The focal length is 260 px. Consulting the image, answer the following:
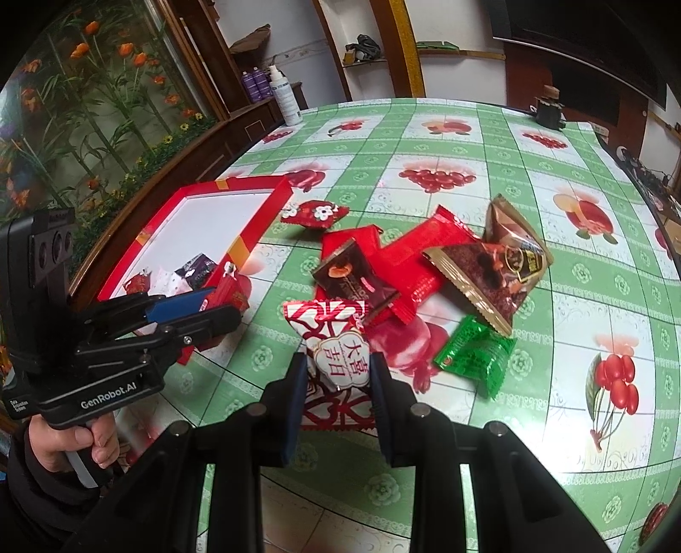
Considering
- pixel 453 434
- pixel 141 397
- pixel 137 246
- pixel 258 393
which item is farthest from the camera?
pixel 137 246

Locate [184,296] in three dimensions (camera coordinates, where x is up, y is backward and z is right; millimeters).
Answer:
(-2, -163, -107)

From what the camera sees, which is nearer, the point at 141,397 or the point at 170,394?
the point at 141,397

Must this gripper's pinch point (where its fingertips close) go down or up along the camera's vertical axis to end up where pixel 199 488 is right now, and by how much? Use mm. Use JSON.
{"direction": "down", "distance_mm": 23}

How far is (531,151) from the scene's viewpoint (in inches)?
10.77

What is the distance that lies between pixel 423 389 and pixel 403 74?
5.046 ft

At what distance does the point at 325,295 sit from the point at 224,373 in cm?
11.3

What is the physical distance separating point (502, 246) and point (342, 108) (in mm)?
578

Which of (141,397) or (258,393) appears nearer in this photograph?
(141,397)

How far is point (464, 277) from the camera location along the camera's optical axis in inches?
6.57

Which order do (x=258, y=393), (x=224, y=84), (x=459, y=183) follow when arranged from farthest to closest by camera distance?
1. (x=224, y=84)
2. (x=459, y=183)
3. (x=258, y=393)

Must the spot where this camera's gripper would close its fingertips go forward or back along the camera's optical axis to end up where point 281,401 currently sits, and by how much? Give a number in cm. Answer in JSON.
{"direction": "back", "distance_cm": 4.5}

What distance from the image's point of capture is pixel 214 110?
1.03 meters

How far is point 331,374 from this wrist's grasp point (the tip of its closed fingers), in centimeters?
1.8

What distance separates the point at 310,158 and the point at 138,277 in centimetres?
32.8

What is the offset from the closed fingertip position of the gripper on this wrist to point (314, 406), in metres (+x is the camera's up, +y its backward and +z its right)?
(-0.016, 0.017, -0.011)

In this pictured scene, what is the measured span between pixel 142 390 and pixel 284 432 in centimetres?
7.7

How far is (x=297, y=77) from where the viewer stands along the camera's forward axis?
1272mm

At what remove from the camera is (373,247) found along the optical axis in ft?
0.72

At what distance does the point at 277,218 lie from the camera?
0.32m

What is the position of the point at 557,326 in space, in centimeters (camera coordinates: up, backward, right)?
(-2.6, -14.7, 17.2)

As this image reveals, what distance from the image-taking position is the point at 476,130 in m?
0.34

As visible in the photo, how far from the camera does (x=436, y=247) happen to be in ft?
0.58

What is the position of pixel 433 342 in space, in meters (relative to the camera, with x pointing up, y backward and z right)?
(-0.035, -0.176, 0.069)

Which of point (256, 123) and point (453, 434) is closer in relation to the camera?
point (453, 434)

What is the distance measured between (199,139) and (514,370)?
141.6 cm

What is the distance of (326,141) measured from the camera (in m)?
0.42
